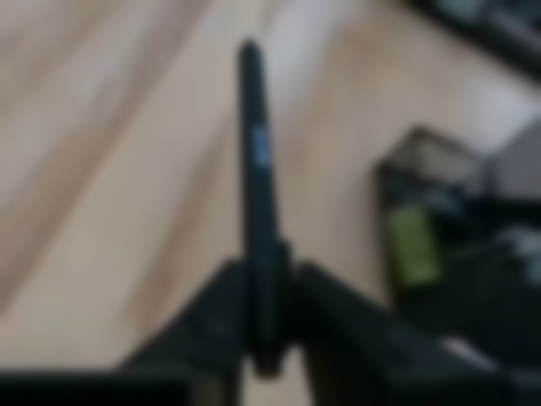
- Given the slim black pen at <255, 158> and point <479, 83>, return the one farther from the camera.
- point <479, 83>
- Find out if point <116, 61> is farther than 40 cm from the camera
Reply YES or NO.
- NO
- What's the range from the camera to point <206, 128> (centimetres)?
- about 23.8 cm
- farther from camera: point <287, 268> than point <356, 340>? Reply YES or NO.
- YES
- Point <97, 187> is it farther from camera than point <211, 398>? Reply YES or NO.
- YES
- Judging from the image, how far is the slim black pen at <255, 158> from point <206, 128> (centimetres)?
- about 12.0 cm
